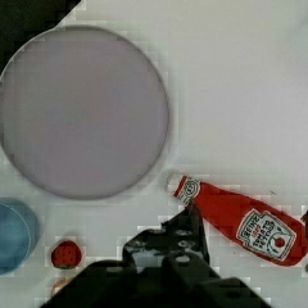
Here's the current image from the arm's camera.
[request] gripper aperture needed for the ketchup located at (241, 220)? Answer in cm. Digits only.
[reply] 6.0
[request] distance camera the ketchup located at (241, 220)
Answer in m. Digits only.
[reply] 0.545
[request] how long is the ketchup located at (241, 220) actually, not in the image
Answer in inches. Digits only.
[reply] 8.4
